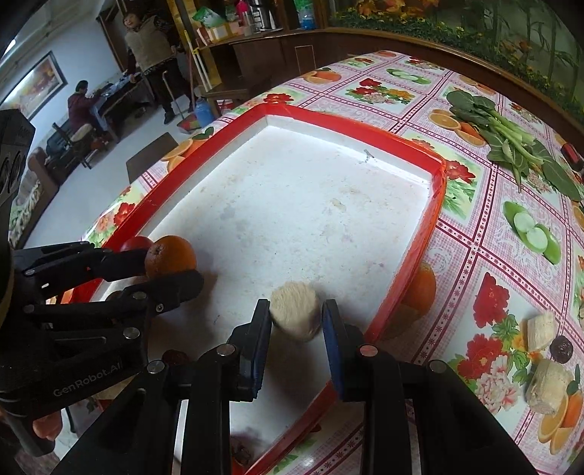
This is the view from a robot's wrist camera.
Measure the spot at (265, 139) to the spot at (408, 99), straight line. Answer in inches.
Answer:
~8.5 in.
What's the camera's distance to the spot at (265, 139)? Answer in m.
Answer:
~0.233 m.
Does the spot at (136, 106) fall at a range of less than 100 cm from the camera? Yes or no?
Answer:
No.
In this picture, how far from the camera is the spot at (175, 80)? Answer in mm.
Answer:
~1708 mm.
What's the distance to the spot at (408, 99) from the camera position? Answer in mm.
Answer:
~259 mm.
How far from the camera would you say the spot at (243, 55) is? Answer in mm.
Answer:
~1137 mm.
